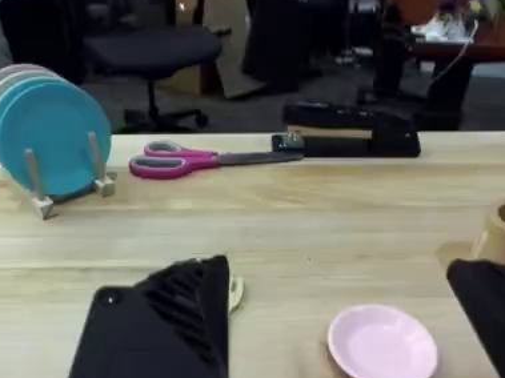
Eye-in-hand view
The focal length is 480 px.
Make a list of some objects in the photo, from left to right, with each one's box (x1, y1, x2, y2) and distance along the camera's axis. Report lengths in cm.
- black office chair: [84, 25, 221, 133]; 190.5 cm
- pink scissors: [129, 141, 304, 180]; 57.5 cm
- black stapler: [272, 101, 421, 158]; 58.7 cm

